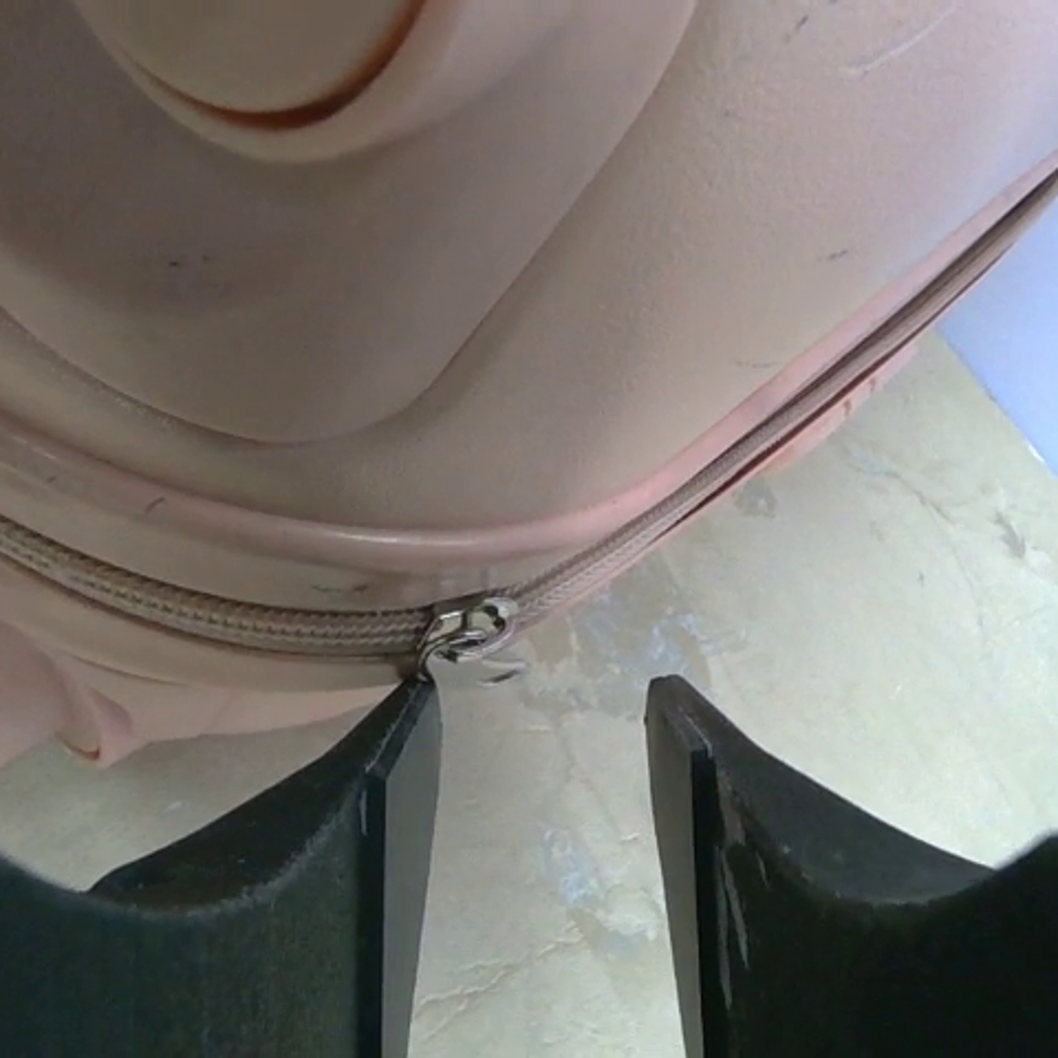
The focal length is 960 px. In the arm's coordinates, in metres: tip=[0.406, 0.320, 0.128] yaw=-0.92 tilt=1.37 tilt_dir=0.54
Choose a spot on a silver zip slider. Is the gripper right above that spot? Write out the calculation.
Silver zip slider: at (477, 627)
Spot straight below the gripper: (324, 847)
Offset right in the picture ≈ -0.016 m (measured parallel to the ground, though from here the point appears right of the landing spot)
Offset up in the picture ≈ 0.007 m
Picture right, in the arm's axes = (cos(yaw), sin(yaw)) = (cos(-0.92), sin(-0.92)) = (0.606, -0.796)
Picture up, in the arm's axes = (-sin(yaw), cos(yaw)) = (0.796, 0.606)
Move = offset right * picture right + offset up * picture up = -0.016 * (0.606, -0.796) + 0.007 * (0.796, 0.606) = (-0.004, 0.017) m
Goal = tip + move = (0.406, 0.320) + (-0.004, 0.017) = (0.402, 0.337) m
Length of the move = sqrt((-0.004)^2 + 0.017^2) = 0.017 m
Lined up (within 0.02 m)? 0.017 < 0.02, so yes
